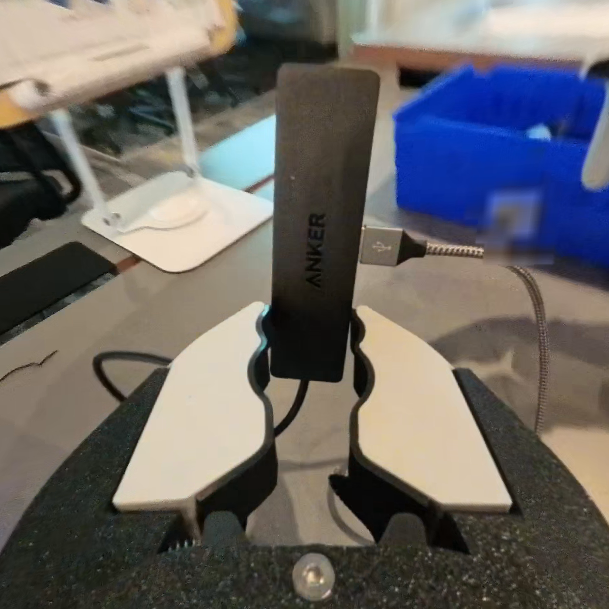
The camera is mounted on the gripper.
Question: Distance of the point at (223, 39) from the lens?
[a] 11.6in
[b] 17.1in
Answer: b

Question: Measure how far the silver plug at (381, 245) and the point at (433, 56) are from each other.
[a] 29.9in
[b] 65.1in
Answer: a

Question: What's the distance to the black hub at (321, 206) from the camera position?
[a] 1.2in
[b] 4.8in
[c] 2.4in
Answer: b

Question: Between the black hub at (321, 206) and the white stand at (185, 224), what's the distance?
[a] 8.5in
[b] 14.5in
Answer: b

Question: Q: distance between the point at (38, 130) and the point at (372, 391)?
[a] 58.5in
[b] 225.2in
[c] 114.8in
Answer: a

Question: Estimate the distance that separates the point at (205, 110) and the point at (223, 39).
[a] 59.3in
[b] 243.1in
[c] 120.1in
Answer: c

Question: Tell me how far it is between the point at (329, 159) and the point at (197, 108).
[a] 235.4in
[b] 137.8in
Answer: b

